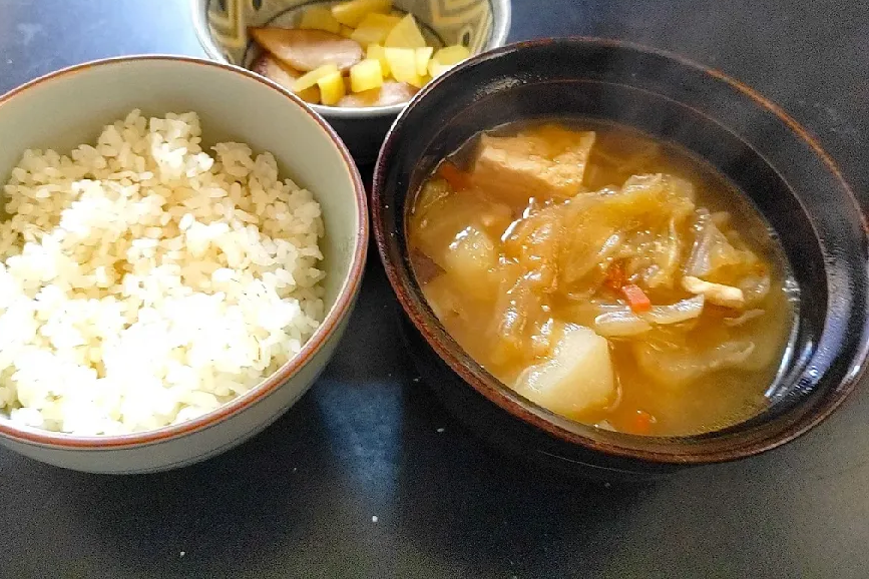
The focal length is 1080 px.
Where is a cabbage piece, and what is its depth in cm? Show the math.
Pixel: (628, 229)
Opposite edges: (563, 254), (694, 204)
Size in pixels = √((694 - 563)² + (254 - 204)²) = 140 px
Physical size ≈ 3.7 cm
Depth = focal length × physical size / size in pixels = 1080 × 3.7 / 140 = 28.5 cm
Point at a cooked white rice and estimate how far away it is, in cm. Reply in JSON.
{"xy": [140, 279], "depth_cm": 27.5}
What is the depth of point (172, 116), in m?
0.29
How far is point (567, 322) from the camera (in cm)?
27.7
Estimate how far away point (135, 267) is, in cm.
27.7
